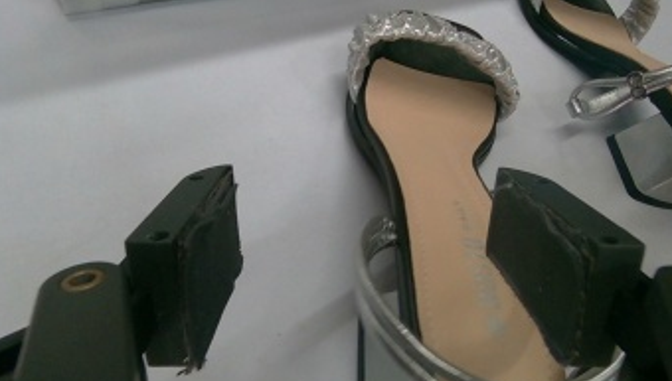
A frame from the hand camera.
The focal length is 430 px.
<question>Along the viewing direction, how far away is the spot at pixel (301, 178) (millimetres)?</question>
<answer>Depth: 200 millimeters.</answer>
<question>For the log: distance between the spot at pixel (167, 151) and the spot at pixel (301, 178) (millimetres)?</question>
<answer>About 60 millimeters, straight-line.</answer>
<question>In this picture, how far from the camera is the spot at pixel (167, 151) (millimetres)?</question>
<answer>187 millimeters from the camera.</answer>
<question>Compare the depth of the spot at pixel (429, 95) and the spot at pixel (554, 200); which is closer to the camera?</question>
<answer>Should be the spot at pixel (554, 200).</answer>
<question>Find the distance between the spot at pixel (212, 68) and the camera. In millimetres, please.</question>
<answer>220 millimeters or so.</answer>
